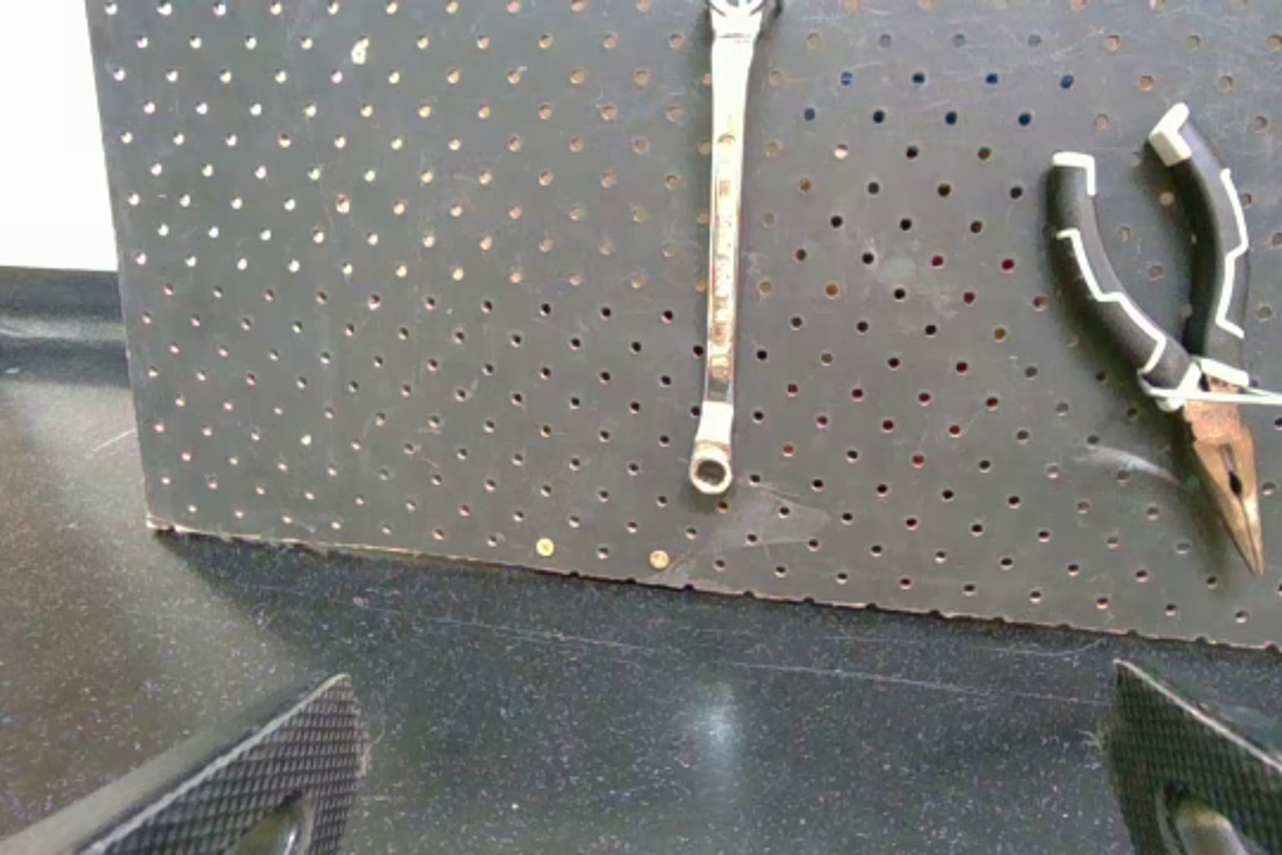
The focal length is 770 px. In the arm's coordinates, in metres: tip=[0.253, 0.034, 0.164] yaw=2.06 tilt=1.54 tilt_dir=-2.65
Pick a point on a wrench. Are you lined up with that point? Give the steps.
Wrench: at (725, 238)
Going straight down, the gripper lands: below the picture
Error right in the picture ≈ -0.010 m
Error up in the picture ≈ 0.225 m
Picture right, in the arm's axes = (cos(yaw), sin(yaw)) = (cos(2.06), sin(2.06)) = (-0.470, 0.883)
Picture up, in the arm's axes = (-sin(yaw), cos(yaw)) = (-0.883, -0.470)
Move = error right × picture right + error up × picture up = -0.010 × (-0.470, 0.883) + 0.225 × (-0.883, -0.470) = (-0.194, -0.115) m
Goal = tip + move = (0.253, 0.034) + (-0.194, -0.115) = (0.059, -0.081) m
Distance to move = √((-0.194)² + (-0.115)²) = 0.226 m
Lined up (within 0.02 m)? 0.226 ≥ 0.02, so no
